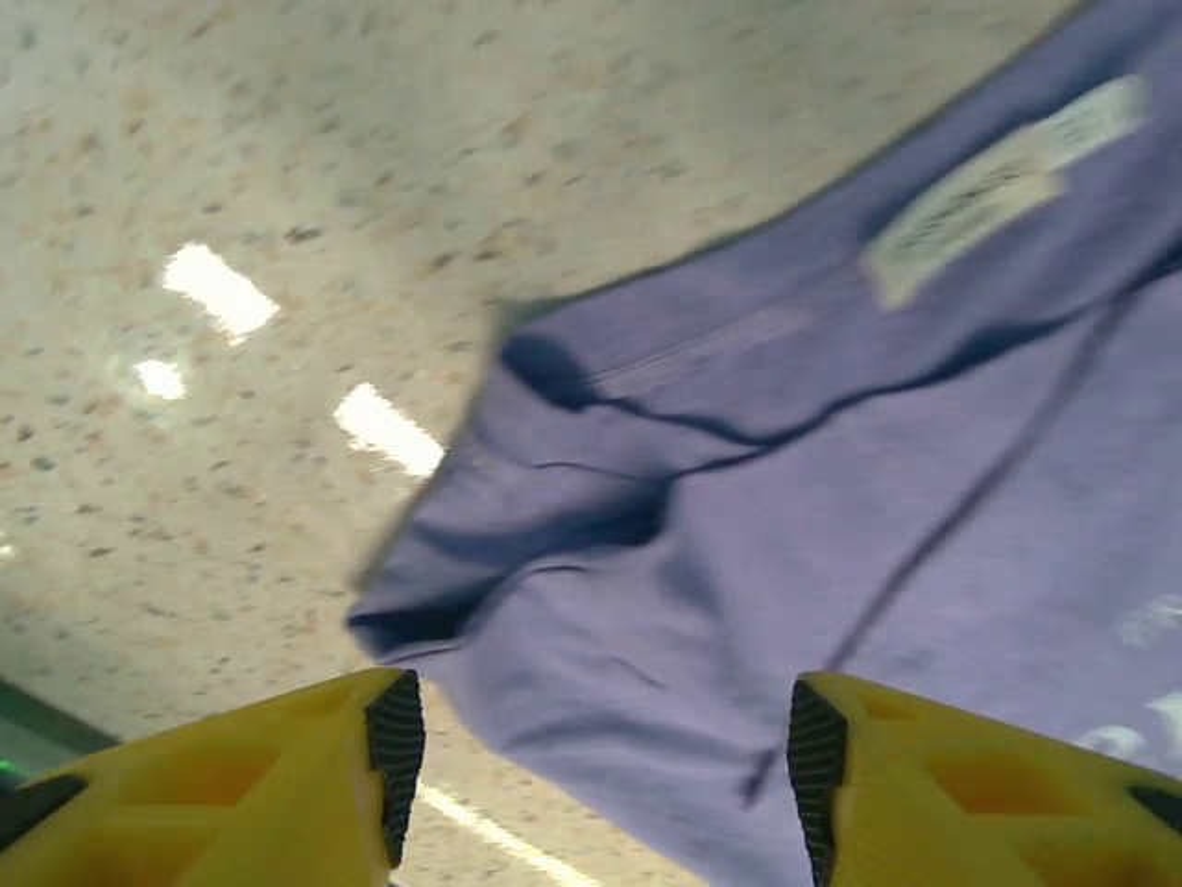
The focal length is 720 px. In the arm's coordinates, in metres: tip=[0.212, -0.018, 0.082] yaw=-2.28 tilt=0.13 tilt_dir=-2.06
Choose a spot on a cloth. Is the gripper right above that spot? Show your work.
Cloth: at (732, 475)
Going straight down, the gripper lands at: (559, 452)
Gap right in the picture: about 0.040 m
Gap up in the picture: about -0.008 m
Picture right, in the arm's axes = (cos(yaw), sin(yaw)) = (cos(-2.28), sin(-2.28)) = (-0.651, -0.759)
Picture up, in the arm's axes = (-sin(yaw), cos(yaw)) = (0.759, -0.651)
Move = gap right * picture right + gap up * picture up = 0.040 * (-0.651, -0.759) + (-0.008) * (0.759, -0.651) = (-0.032, -0.025) m
Goal = tip + move = (0.212, -0.018) + (-0.032, -0.025) = (0.180, -0.043) m
Length of the move = sqrt((-0.032)^2 + (-0.025)^2) = 0.041 m
Lined up (within 0.02 m)? 0.041 >= 0.02, so no
